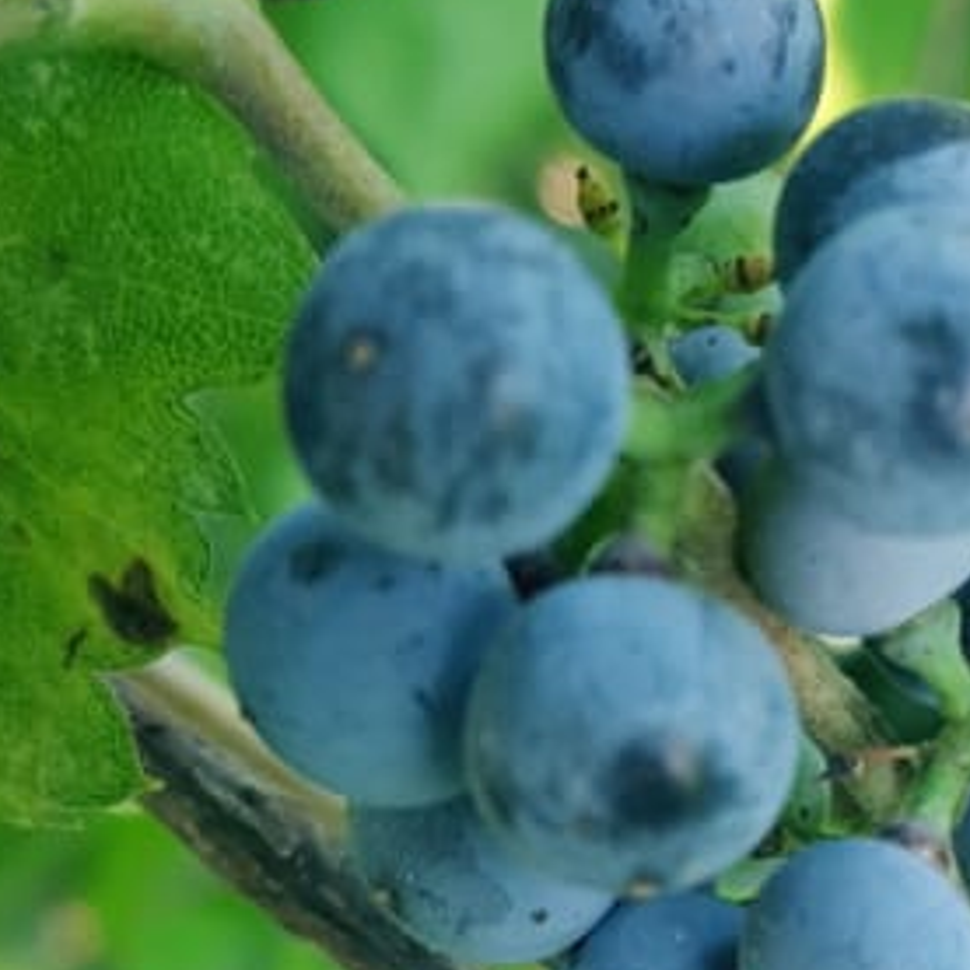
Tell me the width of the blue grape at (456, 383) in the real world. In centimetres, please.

1.3

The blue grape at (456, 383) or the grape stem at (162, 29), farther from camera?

grape stem

